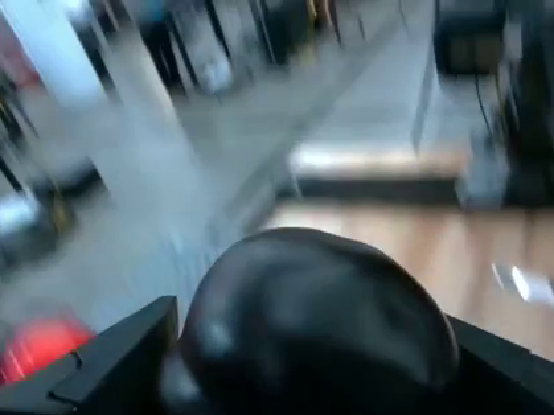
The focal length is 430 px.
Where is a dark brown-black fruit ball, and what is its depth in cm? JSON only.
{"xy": [312, 345], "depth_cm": 6.5}
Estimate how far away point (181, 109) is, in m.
4.371
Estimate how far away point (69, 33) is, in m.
4.362
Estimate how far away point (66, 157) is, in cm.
404.6
